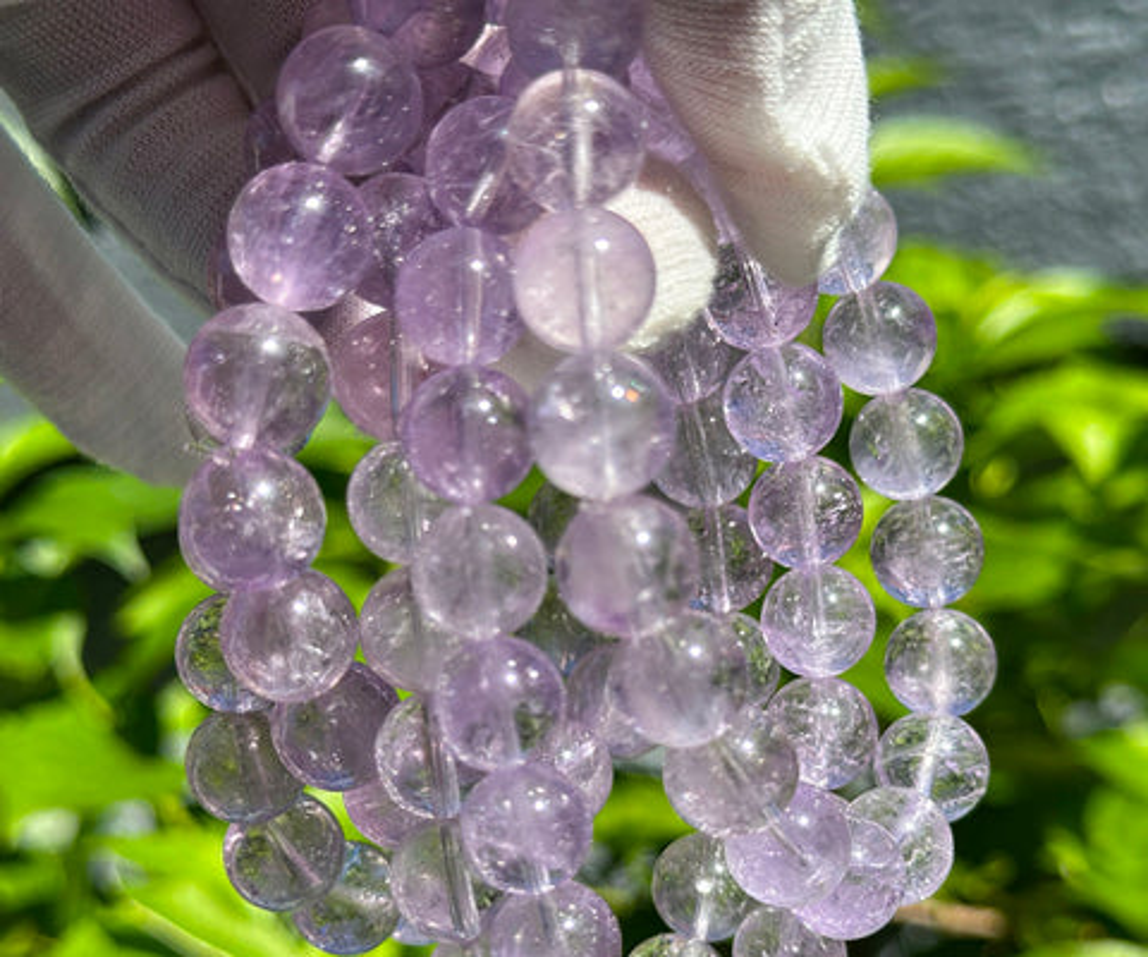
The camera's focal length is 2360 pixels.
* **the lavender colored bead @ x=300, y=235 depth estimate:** 19 cm
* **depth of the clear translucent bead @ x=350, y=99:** 19 cm
